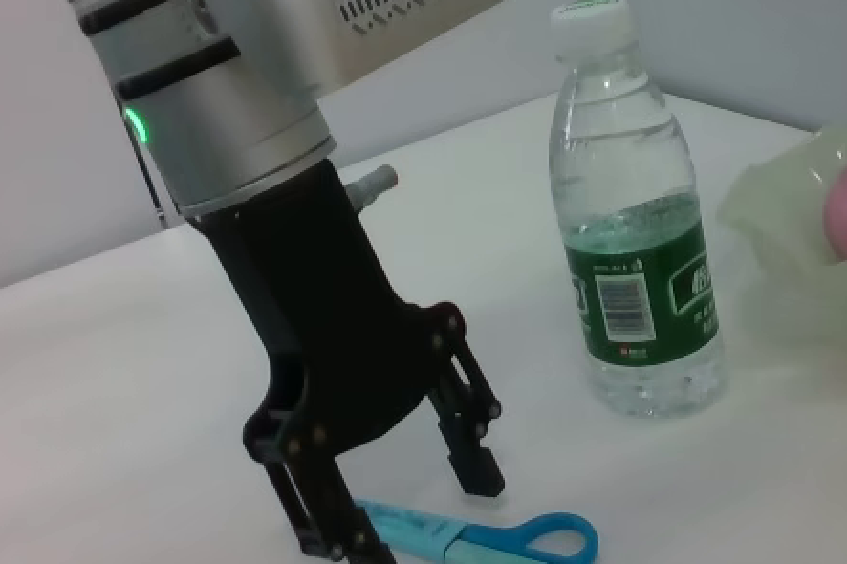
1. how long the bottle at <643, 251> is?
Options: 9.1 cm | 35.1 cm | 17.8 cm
17.8 cm
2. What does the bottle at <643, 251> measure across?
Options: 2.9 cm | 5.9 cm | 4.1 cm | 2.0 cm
5.9 cm
